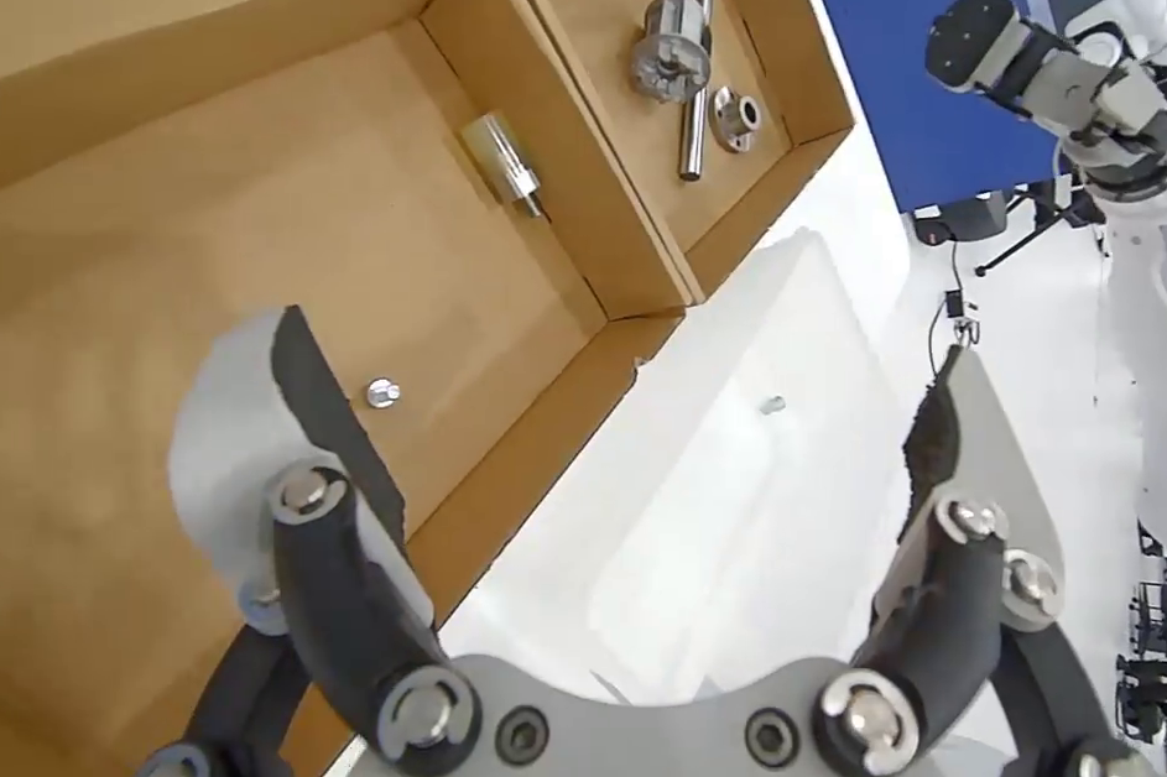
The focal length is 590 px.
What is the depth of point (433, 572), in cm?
24.2
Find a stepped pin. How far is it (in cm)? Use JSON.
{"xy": [506, 162], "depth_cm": 31.5}
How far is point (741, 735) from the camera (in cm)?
5.7
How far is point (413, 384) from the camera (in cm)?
28.3
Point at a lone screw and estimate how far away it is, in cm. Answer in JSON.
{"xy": [774, 406], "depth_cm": 50.3}
